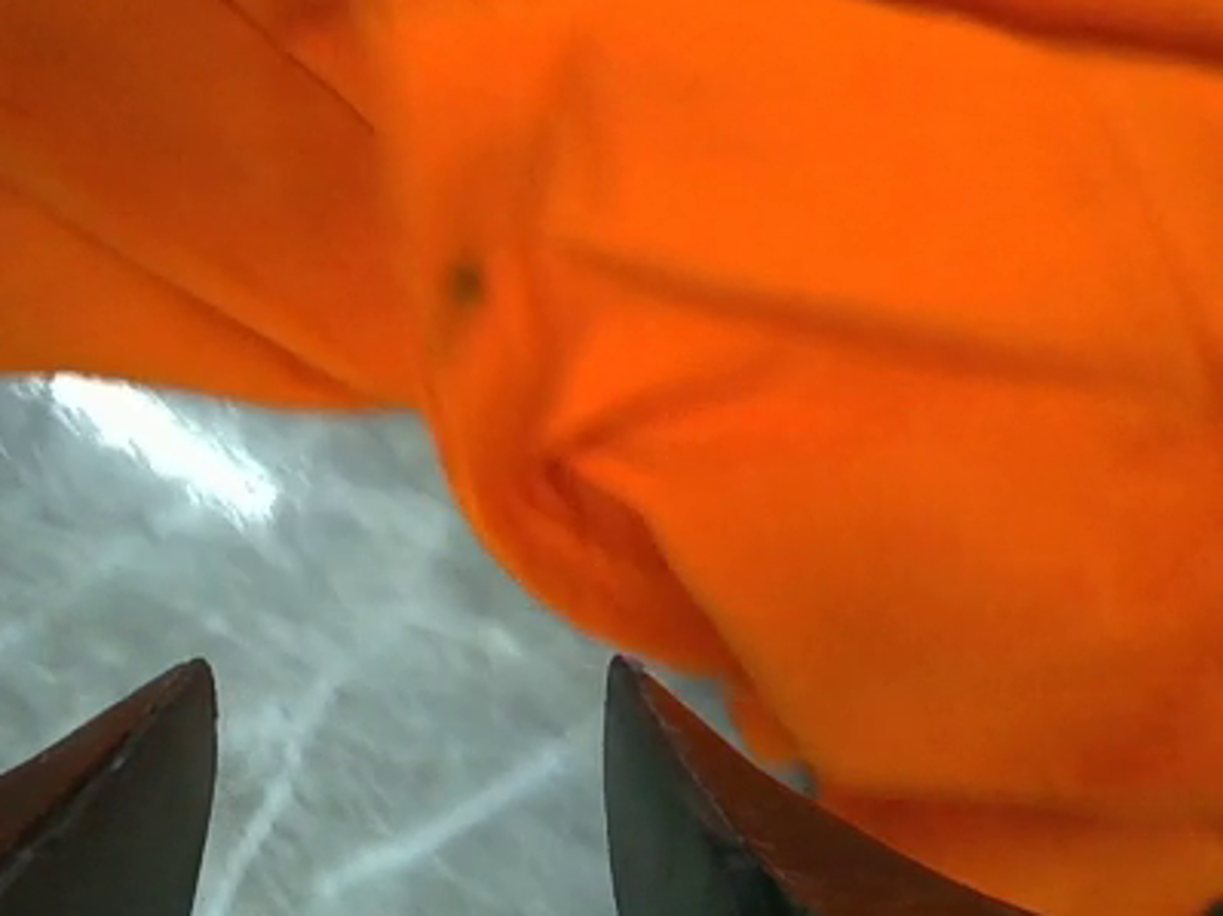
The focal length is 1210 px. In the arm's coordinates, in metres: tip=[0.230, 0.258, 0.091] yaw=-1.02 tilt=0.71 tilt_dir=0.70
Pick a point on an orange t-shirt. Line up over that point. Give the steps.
Orange t-shirt: pixel (822, 372)
Where the gripper would land: (478, 573)
Error right in the picture ≈ 0.058 m
Error up in the picture ≈ 0.039 m
Picture right, in the arm's axes = (cos(yaw), sin(yaw)) = (cos(-1.02), sin(-1.02)) = (0.523, -0.852)
Picture up, in the arm's axes = (-sin(yaw), cos(yaw)) = (0.852, 0.523)
Move = error right × picture right + error up × picture up = 0.058 × (0.523, -0.852) + 0.039 × (0.852, 0.523) = (0.064, -0.029) m
New position = tip + move = (0.230, 0.258) + (0.064, -0.029) = (0.294, 0.229) m
Length of the move = √(0.064² + (-0.029)²) = 0.070 m
Lined up already (within 0.02 m)? 0.070 ≥ 0.02, so no
